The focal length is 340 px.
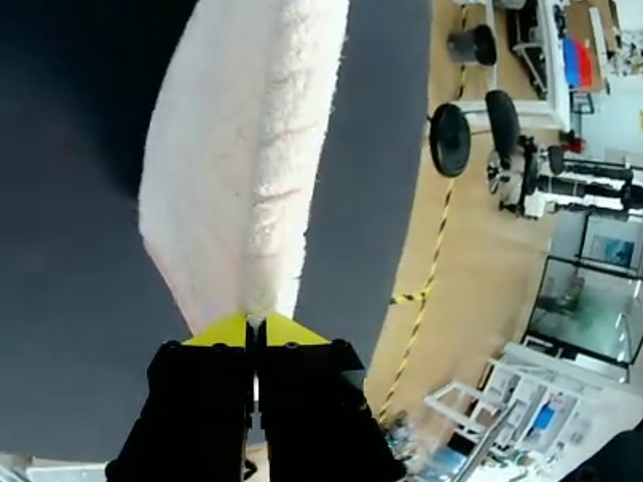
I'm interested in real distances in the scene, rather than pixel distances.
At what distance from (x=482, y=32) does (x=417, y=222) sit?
1174 millimetres

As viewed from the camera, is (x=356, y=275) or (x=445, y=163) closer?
(x=356, y=275)

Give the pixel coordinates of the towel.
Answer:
(260,86)

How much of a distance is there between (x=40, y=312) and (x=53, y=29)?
0.272 meters

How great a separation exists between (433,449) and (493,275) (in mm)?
2026

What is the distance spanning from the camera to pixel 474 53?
5.136ft

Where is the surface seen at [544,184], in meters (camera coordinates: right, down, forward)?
(1.802, -0.366, 2.219)

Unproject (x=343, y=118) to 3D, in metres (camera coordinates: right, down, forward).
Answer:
(0.031, -0.150, 0.400)

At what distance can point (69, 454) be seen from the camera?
27.3 centimetres

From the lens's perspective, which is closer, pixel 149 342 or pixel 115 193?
pixel 115 193

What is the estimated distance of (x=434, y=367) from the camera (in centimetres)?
232.9

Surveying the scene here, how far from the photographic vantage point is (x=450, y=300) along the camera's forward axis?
7.203 ft

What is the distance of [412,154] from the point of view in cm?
49.5

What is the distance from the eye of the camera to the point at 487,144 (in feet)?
6.970

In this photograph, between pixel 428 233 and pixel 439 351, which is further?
pixel 439 351

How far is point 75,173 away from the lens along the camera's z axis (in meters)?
0.233

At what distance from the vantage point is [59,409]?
260 mm

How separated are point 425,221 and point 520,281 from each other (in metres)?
2.266
